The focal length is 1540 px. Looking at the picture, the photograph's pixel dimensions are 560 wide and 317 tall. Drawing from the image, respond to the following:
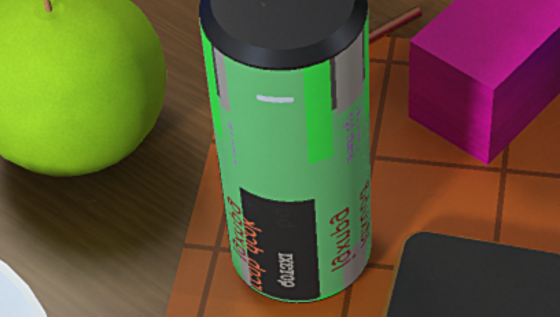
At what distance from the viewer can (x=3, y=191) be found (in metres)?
0.612

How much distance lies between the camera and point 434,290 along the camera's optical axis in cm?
56.0

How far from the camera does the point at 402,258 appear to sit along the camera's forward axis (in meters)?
0.570

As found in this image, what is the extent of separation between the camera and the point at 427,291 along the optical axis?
22.04 inches

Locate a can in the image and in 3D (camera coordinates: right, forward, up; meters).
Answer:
[291, 120], at (0.004, 0.486, 0.012)

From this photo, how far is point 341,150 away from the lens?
50.6cm

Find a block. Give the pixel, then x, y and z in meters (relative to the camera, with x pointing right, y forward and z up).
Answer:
[505, 48], at (0.086, 0.586, 0.042)

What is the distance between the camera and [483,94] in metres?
0.579

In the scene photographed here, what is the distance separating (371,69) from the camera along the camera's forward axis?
0.643 metres
